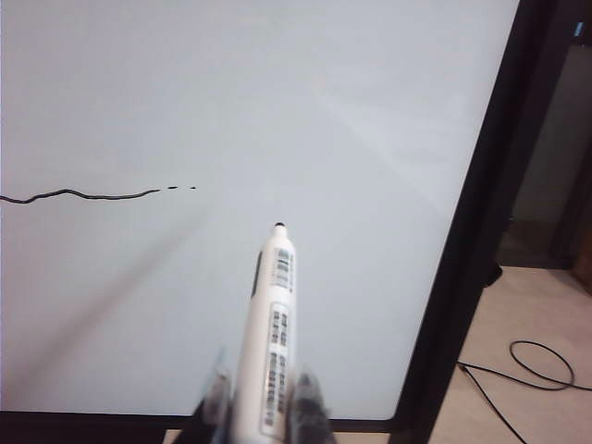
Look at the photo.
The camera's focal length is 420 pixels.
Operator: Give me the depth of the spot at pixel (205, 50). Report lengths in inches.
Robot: The depth is 10.6 inches.
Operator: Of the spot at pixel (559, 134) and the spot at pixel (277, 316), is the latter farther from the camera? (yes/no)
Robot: No
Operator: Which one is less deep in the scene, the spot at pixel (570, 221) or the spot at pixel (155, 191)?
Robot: The nearer one is the spot at pixel (155, 191).
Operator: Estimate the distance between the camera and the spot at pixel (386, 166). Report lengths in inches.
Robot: The spot at pixel (386, 166) sits about 12.2 inches away.
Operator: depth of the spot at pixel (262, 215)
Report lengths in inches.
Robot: About 12.5 inches from the camera.
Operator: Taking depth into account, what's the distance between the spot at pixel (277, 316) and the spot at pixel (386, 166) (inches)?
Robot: Approximately 8.6 inches.
